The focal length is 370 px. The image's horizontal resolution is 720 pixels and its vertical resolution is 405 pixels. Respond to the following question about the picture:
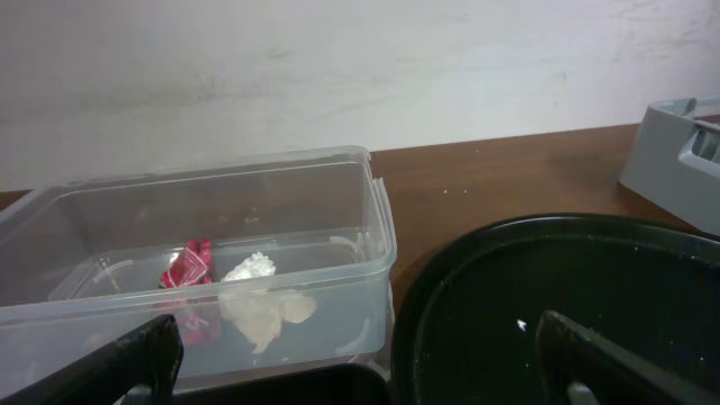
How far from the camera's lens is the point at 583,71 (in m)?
0.597

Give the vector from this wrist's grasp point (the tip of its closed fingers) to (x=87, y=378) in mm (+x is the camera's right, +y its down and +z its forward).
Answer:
(-48, -3, -31)

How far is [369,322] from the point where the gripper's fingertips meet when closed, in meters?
0.166

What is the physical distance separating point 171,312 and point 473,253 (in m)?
0.274

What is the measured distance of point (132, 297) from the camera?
0.681 ft

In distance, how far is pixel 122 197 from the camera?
1.224 feet

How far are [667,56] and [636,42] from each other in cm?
7.0

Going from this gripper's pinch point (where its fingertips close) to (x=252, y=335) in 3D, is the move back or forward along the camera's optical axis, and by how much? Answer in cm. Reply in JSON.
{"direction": "forward", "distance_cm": 14.8}

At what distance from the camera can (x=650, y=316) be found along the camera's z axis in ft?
0.962

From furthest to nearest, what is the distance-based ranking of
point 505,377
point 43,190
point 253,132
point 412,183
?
point 253,132, point 412,183, point 43,190, point 505,377

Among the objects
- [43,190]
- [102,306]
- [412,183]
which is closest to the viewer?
[102,306]

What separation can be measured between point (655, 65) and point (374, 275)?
0.680 metres

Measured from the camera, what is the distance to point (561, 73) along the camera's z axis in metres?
0.595

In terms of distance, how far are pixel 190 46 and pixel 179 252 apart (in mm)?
302

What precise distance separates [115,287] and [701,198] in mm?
612

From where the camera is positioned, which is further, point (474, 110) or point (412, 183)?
point (474, 110)

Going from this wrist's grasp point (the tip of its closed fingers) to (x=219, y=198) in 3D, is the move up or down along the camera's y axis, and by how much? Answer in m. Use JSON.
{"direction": "up", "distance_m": 0.039}

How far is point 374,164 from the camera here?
584 mm

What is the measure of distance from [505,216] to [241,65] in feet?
1.394

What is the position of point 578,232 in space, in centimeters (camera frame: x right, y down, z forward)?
(23.1, 3.1, 38.4)

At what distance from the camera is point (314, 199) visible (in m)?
0.393

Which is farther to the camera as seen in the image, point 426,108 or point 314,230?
point 426,108

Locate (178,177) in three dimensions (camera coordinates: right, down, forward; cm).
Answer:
(-18.5, -2.7, 36.9)

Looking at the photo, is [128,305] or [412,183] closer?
[128,305]

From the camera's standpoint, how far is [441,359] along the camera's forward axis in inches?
10.82

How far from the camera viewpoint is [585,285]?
327 millimetres

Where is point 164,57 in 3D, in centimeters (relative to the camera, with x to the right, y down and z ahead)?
(-28.2, -20.9, 52.1)
